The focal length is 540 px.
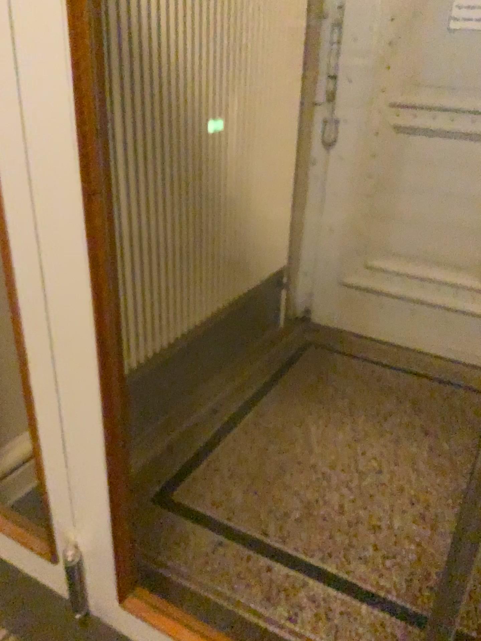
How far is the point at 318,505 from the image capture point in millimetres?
1927

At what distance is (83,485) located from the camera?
1.03m

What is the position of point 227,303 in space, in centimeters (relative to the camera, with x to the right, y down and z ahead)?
(-5, -5, 256)

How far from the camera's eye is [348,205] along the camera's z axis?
2969 mm

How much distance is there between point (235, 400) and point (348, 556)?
36.8 inches

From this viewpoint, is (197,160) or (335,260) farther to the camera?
(335,260)

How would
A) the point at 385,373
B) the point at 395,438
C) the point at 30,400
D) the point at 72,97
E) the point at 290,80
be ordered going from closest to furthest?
1. the point at 72,97
2. the point at 30,400
3. the point at 395,438
4. the point at 290,80
5. the point at 385,373

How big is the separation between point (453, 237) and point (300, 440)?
1332mm

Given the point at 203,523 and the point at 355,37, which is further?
the point at 355,37

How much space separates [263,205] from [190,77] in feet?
2.82

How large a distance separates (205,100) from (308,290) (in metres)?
1.49

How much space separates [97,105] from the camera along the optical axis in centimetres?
71

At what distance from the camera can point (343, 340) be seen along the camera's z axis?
3049mm

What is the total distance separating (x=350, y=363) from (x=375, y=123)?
1.24 m

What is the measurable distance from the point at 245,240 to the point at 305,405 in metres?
0.81

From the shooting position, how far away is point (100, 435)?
3.00 ft

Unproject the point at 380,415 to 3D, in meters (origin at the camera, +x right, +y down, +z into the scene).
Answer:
(0.64, 0.46, 2.44)

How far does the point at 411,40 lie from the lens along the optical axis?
2553mm

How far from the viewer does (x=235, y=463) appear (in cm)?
211

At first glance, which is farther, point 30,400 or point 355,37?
point 355,37

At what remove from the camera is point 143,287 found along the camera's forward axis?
185 cm

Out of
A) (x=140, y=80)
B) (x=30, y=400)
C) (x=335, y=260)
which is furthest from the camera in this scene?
(x=335, y=260)

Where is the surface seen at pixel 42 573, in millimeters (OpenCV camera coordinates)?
(-457, 604, 1261)
